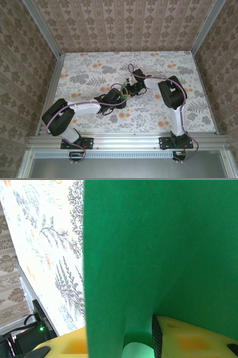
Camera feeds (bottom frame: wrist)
Prompt: The green sheet at <188, 224> left of the gripper? Return a boolean.
Response: False

Prompt: How far away from the viewer does the green sheet at <188, 224> sit? Reply in plain English.
Response: From where the picture was taken, the green sheet at <188, 224> is about 6.3 centimetres away.

